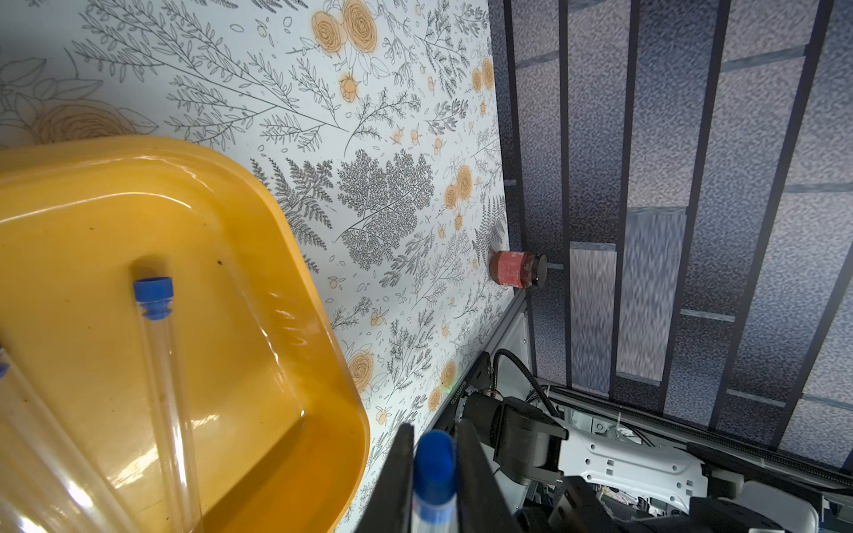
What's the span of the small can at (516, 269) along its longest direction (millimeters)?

92mm.

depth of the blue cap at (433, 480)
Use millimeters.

81mm.

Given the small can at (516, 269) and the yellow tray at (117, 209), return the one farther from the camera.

The small can.

